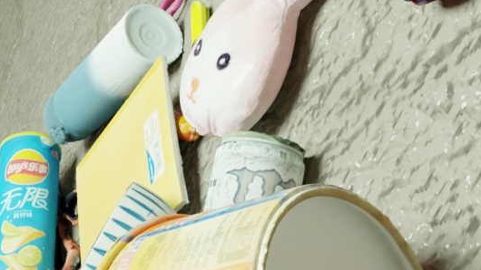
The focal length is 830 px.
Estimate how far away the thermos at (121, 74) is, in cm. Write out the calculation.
Edges: (47, 131), (173, 17)
Actual size parallel to the image plane ≈ 17.5 cm
Apparent size = √((173 − 47)² + (131 − 17)²) = 170 px
Depth = focal length × actual size / apparent size = 830 × 17.5 / 170 = 85.4 cm
